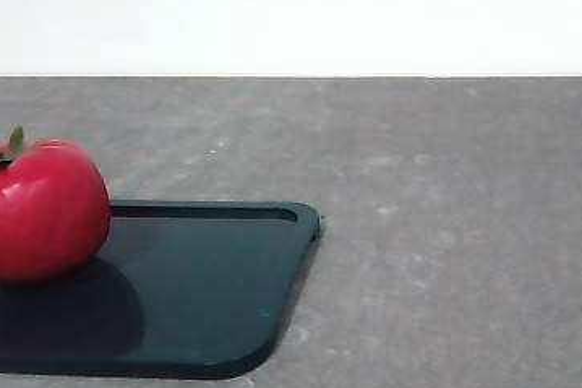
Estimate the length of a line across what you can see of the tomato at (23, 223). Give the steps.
Real span ≈ 7.6 cm
Edges: (11, 138), (31, 281)
Span in the image = √((31 − 11)² + (281 − 138)²) = 144 px
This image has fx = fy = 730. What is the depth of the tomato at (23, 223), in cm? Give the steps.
Distance from the camera = focal length × real span / span in the image = 730 × 7.6 / 144 = 38.5 cm
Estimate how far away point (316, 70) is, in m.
0.695
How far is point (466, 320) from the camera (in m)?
0.358
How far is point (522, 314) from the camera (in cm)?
36.2
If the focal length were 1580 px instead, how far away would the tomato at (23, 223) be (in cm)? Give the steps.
Distance from the camera = focal length × real span / span in the image = 1580 × 7.6 / 144 = 83.4 cm
